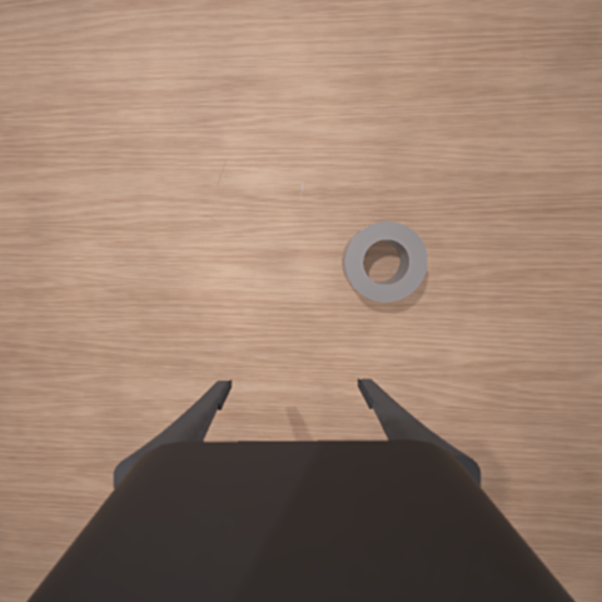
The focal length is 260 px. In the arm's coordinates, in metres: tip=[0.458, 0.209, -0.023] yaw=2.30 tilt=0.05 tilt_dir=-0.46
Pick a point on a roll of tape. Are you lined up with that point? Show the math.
Roll of tape: pixel (407, 262)
Where the gripper would land: (298, 336)
Gap right in the image: about 0.078 m
Gap up in the image: about 0.059 m
Image right, in the arm's axes = (cos(yaw), sin(yaw)) = (cos(2.30), sin(2.30)) = (-0.666, 0.746)
Image up, in the arm's axes = (-sin(yaw), cos(yaw)) = (-0.746, -0.666)
Move = gap right * image right + gap up * image up = 0.078 * (-0.666, 0.746) + 0.059 * (-0.746, -0.666) = (-0.096, 0.019) m
New position = tip + move = (0.458, 0.209) + (-0.096, 0.019) = (0.362, 0.228) m
Length of the move = sqrt((-0.096)^2 + 0.019^2) = 0.098 m
Lined up (within 0.02 m)? 0.098 >= 0.02, so no
